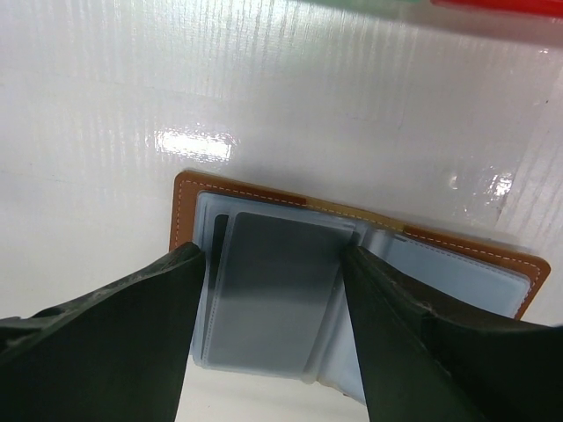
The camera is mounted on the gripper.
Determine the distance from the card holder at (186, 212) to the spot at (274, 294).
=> 5.4 cm
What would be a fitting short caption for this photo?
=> Gripper over a brown-edged card holder
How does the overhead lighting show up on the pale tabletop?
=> as bright, glossy reflections
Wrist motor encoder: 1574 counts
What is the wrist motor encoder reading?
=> 1574 counts
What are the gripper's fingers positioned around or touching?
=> a grey, card-like rectangle
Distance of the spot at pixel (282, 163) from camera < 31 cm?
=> Yep
